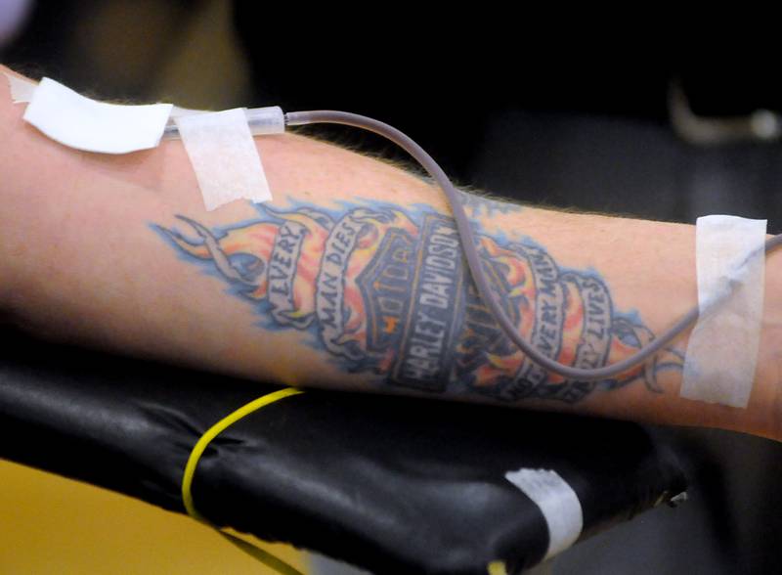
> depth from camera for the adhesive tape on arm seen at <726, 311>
48.9 cm
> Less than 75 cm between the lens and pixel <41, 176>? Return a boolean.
true
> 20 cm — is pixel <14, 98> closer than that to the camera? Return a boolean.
false
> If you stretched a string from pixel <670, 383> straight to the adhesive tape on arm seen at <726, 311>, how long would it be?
3.2 cm
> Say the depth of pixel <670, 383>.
48.9 cm
